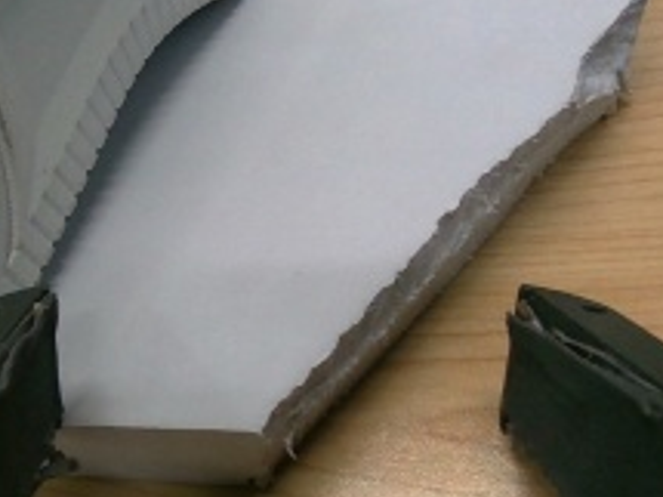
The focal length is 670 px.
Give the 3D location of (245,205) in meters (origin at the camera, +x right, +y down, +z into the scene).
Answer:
(-0.017, -0.008, 0.129)

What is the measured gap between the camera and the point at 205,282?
0.117m

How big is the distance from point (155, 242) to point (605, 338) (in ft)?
0.262

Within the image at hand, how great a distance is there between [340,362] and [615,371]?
0.041 m

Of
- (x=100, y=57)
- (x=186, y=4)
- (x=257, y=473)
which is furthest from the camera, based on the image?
(x=186, y=4)

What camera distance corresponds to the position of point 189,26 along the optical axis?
0.183 m

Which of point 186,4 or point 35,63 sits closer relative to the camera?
point 35,63

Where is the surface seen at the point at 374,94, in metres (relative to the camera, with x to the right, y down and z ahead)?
(0.008, -0.032, 0.145)

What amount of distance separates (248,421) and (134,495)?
0.032 meters

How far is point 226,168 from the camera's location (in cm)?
13.8

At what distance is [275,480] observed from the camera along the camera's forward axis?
0.110 m

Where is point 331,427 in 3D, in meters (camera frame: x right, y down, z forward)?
(0.000, 0.031, 0.115)

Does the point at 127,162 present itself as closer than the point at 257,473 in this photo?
No

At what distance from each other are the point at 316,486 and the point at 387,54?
9.5cm

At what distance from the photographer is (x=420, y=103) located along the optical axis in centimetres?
14.0

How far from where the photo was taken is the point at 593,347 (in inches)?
3.19

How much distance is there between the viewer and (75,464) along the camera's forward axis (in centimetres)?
11.1

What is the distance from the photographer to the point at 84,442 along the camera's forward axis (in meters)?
0.105

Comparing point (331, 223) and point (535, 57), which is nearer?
point (331, 223)

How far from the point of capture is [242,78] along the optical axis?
15.9cm

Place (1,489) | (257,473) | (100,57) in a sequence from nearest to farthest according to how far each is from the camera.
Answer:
(1,489) < (257,473) < (100,57)

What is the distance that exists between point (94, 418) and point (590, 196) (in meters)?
0.103

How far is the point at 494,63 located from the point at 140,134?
3.05 inches
